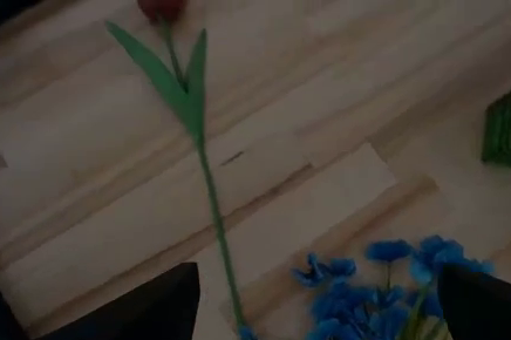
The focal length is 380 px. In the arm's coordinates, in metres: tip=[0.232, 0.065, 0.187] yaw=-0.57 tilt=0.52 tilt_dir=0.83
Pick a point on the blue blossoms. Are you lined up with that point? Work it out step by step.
Blue blossoms: at (372, 323)
Where the gripper would land: (276, 278)
Offset right in the image ≈ 0.067 m
Offset up in the image ≈ -0.033 m
Image right, in the arm's axes = (cos(yaw), sin(yaw)) = (cos(-0.57), sin(-0.57)) = (0.842, -0.540)
Image up, in the arm's axes = (-sin(yaw), cos(yaw)) = (0.540, 0.842)
Move = offset right × image right + offset up × image up = 0.067 × (0.842, -0.540) + (-0.033) × (0.540, 0.842) = (0.039, -0.064) m
Goal = tip + move = (0.232, 0.065) + (0.039, -0.064) = (0.271, 0.001) m
Length of the move = √(0.039² + (-0.064)²) = 0.075 m
Lined up (within 0.02 m)? 0.075 ≥ 0.02, so no
